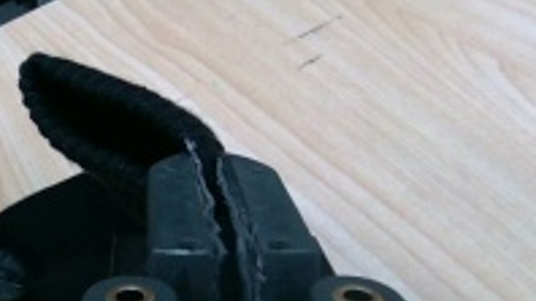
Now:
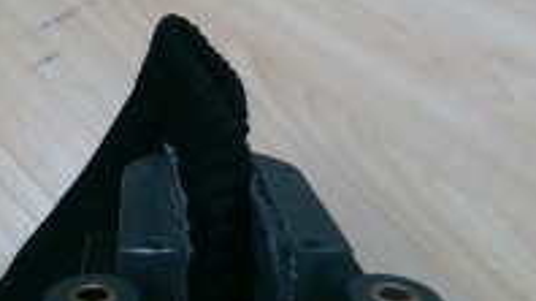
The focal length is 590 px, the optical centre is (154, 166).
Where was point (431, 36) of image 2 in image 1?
out of view
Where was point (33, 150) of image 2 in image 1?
[313, 131]
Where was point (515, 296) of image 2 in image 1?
out of view
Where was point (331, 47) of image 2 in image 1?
out of view
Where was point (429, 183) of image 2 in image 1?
out of view
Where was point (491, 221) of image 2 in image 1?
out of view
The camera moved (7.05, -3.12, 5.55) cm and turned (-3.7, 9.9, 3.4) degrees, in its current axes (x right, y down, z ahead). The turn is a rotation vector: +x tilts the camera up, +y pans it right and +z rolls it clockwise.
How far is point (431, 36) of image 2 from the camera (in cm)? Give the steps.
Match in image 1: out of view, so can't triangulate
Depth ≈ 24.5 cm
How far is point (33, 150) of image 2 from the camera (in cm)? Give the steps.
Match in image 1: (313, 131)
Lens distortion: small
Without the rotation = (313, 131) rotated by (3.7, -9.9, -3.4) degrees = (205, 88)
Disparity in x = 205 − 33 = 172 px
Pixels from centre = 205 − 154 = 51 px
Depth = (focal length × move right − pixels from centre × move ahead) / disparity = (590 × 7.05 − 51 × 5.55) / 172 = (4159.5 − 283.05) / 172 = 3876.45 / 172 = 22.5 cm
